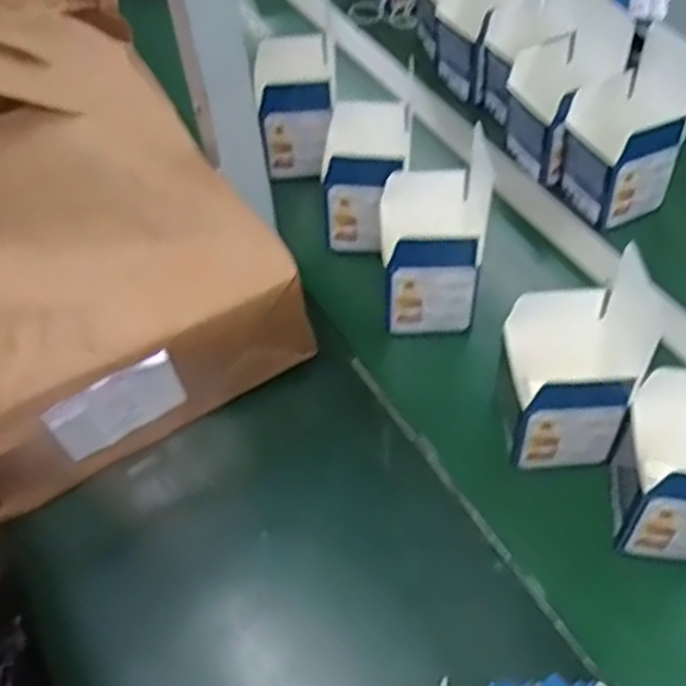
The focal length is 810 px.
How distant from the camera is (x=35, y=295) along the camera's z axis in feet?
2.063

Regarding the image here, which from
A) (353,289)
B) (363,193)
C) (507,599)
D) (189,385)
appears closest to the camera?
(507,599)

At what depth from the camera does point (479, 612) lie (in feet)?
1.953

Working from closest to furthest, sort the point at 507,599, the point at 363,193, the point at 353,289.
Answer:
1. the point at 507,599
2. the point at 363,193
3. the point at 353,289

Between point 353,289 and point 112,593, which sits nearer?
point 112,593

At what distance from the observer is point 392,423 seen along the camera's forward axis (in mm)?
680

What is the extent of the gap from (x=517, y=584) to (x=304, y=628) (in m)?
0.160

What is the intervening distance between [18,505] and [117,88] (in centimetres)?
35.3

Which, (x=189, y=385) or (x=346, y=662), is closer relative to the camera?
(x=346, y=662)

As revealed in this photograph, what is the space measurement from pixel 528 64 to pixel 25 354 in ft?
1.795

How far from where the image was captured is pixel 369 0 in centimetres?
106.8

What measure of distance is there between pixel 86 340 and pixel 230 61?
239 millimetres

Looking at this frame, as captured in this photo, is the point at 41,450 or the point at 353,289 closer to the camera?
the point at 41,450

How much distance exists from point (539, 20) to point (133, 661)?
72.4cm

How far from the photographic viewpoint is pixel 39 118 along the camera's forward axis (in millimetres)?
695

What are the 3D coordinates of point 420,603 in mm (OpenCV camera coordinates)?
(57, 191, 605)

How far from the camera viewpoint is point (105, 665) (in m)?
0.609

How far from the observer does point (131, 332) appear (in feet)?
2.029

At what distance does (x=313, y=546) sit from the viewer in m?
0.632

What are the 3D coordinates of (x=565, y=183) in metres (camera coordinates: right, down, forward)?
(0.231, -0.166, 0.822)

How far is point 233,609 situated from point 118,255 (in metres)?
0.286

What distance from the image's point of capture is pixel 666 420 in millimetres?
589

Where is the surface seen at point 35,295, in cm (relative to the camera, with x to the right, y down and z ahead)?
(-23.2, -3.7, 62.9)
